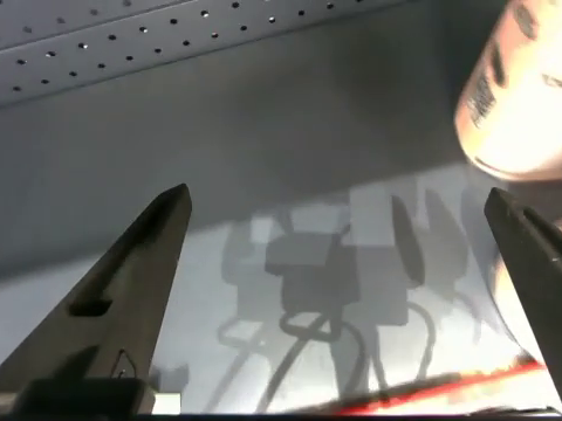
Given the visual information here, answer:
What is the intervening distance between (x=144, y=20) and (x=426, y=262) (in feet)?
0.889

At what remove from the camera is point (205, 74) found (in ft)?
1.092

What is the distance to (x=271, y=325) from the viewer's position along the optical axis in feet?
0.854

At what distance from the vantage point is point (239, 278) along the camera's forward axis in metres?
0.275

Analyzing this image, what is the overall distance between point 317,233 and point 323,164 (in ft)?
0.178

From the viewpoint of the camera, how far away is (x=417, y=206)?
270 millimetres

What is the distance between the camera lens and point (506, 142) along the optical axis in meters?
0.223

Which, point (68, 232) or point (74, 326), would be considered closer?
point (74, 326)

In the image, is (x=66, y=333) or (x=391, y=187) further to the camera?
(x=391, y=187)

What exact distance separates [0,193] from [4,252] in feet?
0.170

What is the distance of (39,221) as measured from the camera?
1.052 ft

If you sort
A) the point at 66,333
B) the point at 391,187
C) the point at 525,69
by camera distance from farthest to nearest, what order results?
the point at 391,187 > the point at 525,69 > the point at 66,333

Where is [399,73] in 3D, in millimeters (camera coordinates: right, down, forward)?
(97, -111, 305)

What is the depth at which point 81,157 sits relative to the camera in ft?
1.092

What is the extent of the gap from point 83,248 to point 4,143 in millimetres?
130

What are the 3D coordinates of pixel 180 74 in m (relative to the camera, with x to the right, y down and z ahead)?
(-0.083, -0.115, 0.337)

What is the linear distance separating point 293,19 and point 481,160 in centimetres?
18.3

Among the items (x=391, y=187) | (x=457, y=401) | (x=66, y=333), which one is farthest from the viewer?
(x=391, y=187)

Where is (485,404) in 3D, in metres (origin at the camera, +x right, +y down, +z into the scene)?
(0.126, 0.119, 0.224)

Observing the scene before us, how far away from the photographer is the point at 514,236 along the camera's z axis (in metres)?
0.105

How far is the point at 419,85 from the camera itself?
0.980 ft

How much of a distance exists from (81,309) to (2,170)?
1.053ft

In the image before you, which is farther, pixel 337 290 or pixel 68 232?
pixel 68 232
